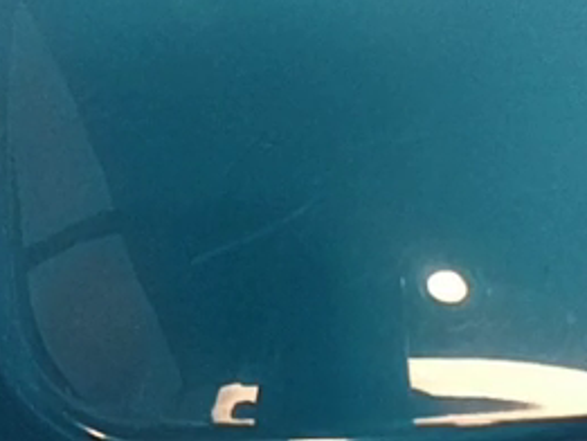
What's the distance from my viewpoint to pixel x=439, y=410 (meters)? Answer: 0.098 m
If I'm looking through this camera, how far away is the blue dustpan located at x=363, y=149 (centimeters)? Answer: 10.4 cm
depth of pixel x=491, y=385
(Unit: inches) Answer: 3.9 in
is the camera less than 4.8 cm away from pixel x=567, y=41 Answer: No
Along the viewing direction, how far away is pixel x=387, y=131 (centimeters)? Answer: 10.4 cm
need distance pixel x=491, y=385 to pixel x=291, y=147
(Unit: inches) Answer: 1.6 in
